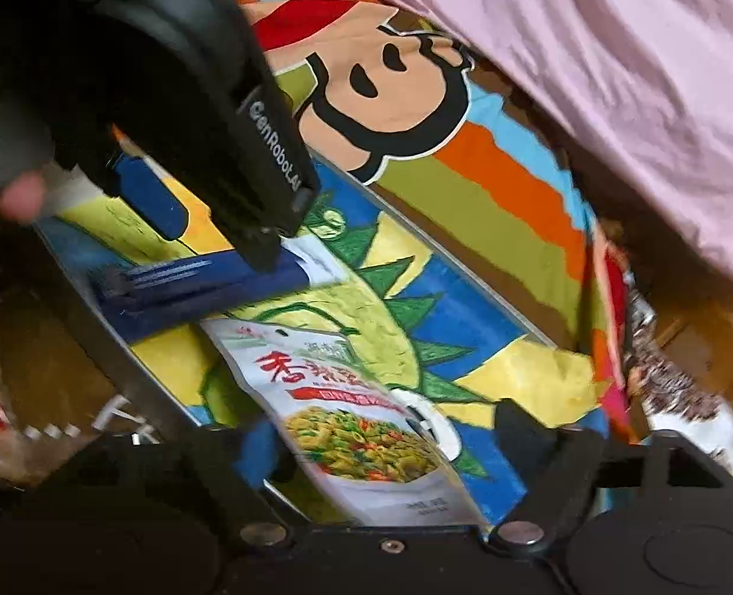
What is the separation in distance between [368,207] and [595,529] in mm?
322

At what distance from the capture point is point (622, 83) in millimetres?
501

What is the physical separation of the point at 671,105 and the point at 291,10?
0.52m

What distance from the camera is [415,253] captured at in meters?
0.35

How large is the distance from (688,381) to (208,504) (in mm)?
527

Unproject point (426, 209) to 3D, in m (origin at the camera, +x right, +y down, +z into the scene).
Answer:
(0.056, -0.083, 0.406)

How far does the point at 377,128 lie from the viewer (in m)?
0.43

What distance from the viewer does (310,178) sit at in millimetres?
113

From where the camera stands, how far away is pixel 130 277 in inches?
7.68

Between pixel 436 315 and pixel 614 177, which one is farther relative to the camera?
pixel 614 177

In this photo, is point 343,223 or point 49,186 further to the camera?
point 343,223

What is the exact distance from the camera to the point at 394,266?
1.118ft

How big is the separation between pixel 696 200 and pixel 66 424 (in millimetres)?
718

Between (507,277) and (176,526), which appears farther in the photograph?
(507,277)

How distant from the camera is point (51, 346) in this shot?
0.484ft

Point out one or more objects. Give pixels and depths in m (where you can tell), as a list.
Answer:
- blue packet (199, 279): 0.217 m
- white snack packet (352, 412)
- tray (466, 307): 0.343 m

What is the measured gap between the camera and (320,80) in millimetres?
396

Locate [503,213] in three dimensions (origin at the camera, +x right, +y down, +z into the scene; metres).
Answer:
(0.142, -0.088, 0.437)
